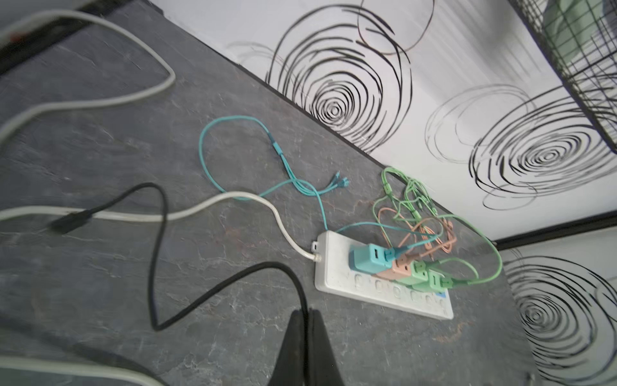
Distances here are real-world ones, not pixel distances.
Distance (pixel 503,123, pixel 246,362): 24.6 inches
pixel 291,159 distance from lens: 15.2 inches
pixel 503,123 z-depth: 18.2 inches
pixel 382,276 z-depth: 13.0 inches
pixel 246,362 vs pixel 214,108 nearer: pixel 246,362
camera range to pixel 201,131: 12.3 inches
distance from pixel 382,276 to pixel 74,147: 16.1 inches
